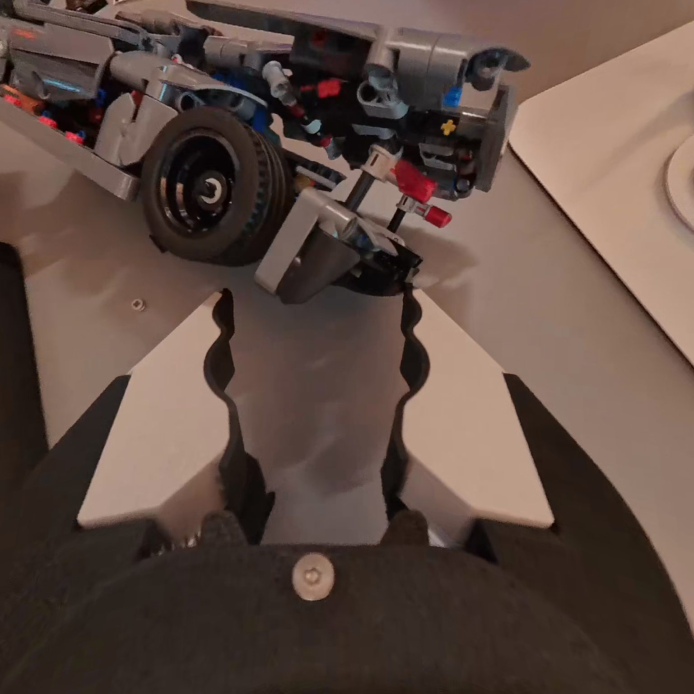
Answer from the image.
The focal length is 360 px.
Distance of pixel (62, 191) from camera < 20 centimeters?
No.
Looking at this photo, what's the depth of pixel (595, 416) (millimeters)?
187 millimeters.
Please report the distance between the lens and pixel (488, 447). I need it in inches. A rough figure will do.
3 inches.
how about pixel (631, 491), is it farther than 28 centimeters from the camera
No.
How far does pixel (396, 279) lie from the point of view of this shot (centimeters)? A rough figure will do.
16 centimeters.
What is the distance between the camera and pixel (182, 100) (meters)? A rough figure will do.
0.11 meters.
